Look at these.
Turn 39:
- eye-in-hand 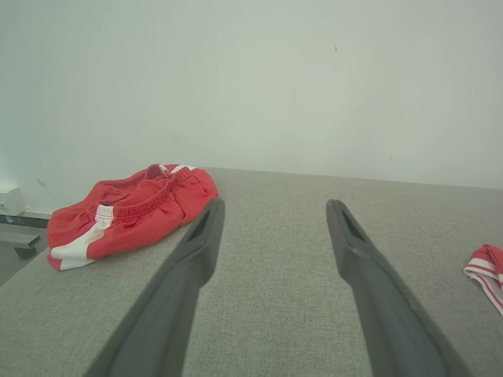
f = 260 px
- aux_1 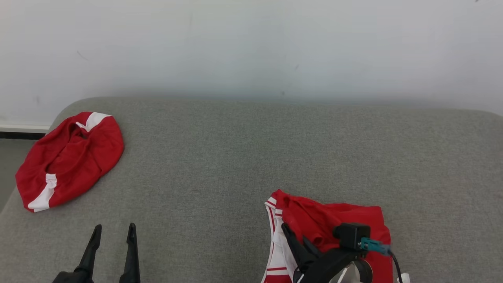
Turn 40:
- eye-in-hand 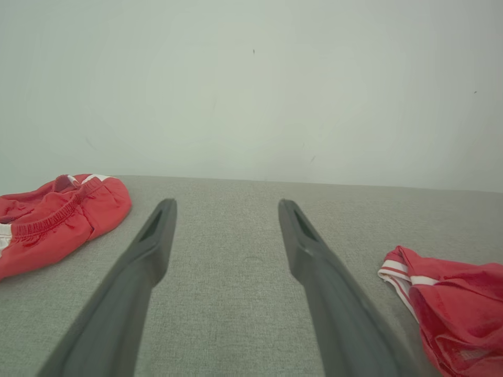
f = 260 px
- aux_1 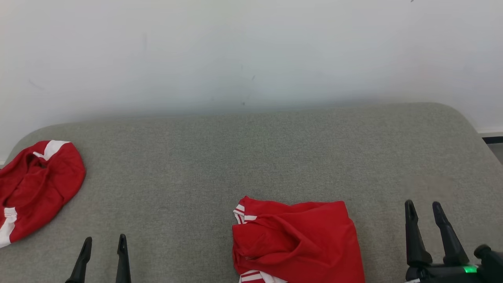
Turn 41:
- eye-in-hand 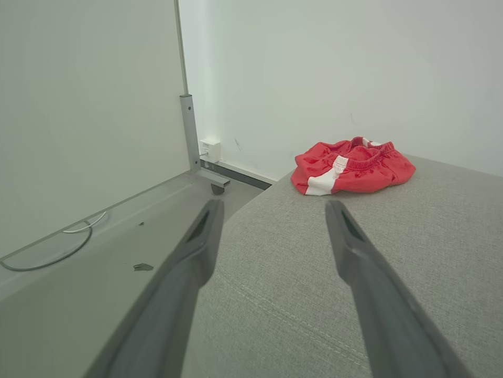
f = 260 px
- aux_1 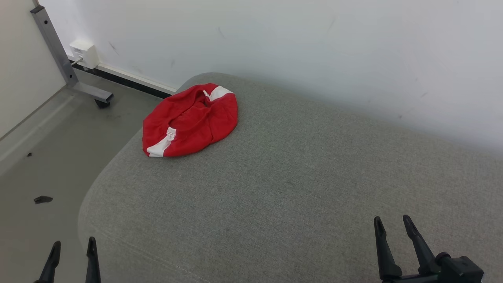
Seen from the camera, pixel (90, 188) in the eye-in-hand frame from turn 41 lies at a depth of 76 cm.
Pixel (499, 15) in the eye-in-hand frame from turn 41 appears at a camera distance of 47 cm.
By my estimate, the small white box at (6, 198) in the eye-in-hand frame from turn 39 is 84 cm from the camera.
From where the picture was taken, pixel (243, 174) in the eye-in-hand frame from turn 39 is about 49 cm away.
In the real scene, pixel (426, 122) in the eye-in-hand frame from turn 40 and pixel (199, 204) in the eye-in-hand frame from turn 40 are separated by 63 cm, point to point.
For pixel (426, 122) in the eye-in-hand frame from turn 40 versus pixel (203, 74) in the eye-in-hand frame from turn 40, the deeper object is pixel (426, 122) in the eye-in-hand frame from turn 40.
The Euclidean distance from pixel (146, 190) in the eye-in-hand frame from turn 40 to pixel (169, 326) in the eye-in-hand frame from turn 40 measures 26 cm.
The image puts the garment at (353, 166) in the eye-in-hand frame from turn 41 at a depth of 37 cm.
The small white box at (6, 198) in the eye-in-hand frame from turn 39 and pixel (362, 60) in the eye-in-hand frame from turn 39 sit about 113 cm from each other.
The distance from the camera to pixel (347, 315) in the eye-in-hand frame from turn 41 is 23 cm.
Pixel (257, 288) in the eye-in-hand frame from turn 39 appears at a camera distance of 25 cm.
